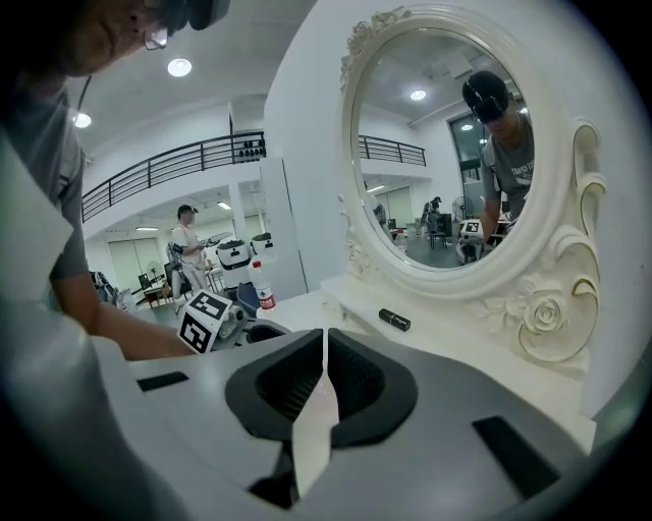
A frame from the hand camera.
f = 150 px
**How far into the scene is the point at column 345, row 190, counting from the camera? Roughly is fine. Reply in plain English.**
It's about 19 inches away.

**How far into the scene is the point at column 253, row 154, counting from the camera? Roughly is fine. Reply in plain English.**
It's about 127 inches away.

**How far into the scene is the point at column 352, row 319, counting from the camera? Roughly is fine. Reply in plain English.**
It's about 18 inches away.

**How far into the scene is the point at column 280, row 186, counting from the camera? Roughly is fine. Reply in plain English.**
It's about 61 inches away.

